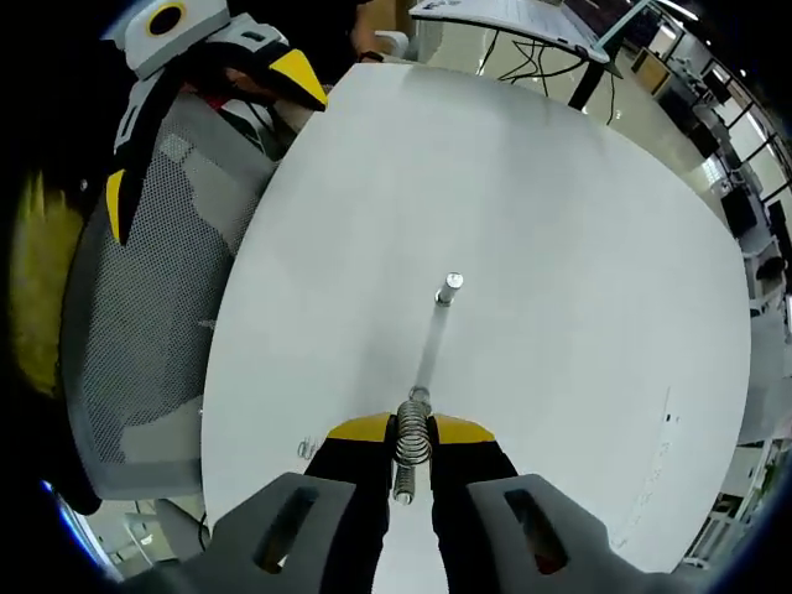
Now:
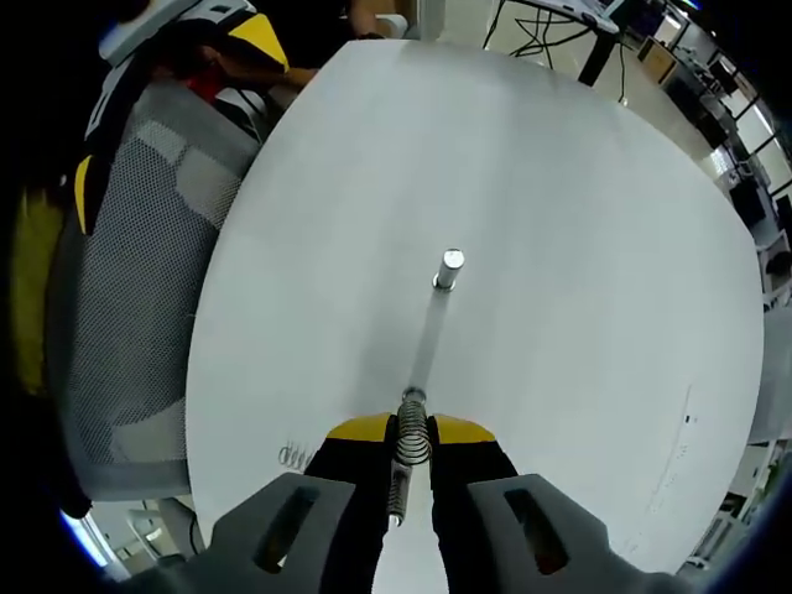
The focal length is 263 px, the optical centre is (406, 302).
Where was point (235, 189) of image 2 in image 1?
[253, 206]
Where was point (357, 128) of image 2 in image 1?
[366, 152]
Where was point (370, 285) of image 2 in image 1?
[381, 298]
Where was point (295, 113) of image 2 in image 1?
[308, 134]
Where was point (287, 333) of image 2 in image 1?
[306, 340]
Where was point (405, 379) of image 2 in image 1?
[411, 379]
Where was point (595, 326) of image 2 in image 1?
[578, 333]
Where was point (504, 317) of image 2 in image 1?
[496, 326]
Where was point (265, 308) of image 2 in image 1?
[285, 317]
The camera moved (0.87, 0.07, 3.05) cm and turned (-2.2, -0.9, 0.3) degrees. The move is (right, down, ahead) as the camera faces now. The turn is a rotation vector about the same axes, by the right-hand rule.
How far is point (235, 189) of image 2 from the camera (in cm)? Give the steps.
In image 1: (253, 206)
Lens distortion: too large to triangulate
Estimated depth ≈ 22.7 cm
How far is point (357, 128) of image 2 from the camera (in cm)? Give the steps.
In image 1: (366, 152)
Lens distortion: too large to triangulate
Estimated depth ≈ 22.3 cm
